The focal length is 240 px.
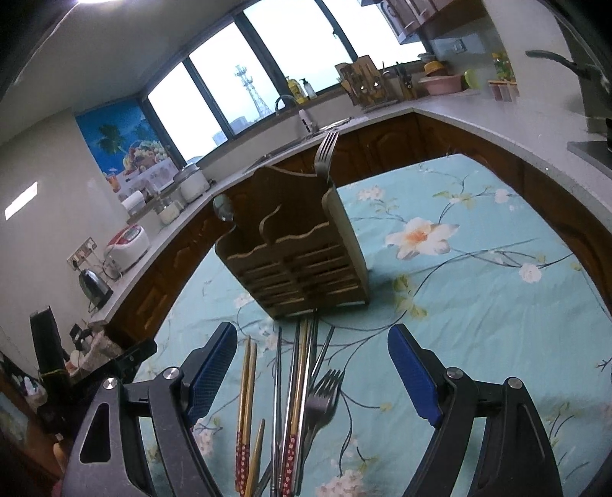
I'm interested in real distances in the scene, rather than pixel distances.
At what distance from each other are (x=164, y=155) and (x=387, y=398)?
2672 millimetres

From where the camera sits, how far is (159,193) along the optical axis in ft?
5.410

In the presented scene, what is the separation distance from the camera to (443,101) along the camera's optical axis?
33.87 inches

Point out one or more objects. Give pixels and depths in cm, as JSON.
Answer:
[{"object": "loose fork", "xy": [319, 398], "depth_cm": 20.9}]

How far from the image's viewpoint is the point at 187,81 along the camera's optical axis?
1.539 metres

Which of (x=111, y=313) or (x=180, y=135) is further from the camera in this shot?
(x=180, y=135)

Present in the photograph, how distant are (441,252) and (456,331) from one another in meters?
0.119

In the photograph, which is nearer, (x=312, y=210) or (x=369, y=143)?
(x=312, y=210)

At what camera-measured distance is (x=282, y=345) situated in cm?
29.1

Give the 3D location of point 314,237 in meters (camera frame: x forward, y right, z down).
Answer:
(0.233, 0.004, -0.024)

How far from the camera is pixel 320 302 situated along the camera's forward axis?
0.961 feet

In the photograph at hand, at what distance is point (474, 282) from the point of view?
22.0 centimetres

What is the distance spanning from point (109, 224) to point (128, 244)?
1.557 feet

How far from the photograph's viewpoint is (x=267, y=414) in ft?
0.716

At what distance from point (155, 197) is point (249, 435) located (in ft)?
6.693

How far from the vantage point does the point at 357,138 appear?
3.845 feet

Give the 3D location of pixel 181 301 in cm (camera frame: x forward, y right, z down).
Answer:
(52.4, -32.4, 9.8)

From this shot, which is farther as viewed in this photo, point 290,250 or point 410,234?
point 410,234
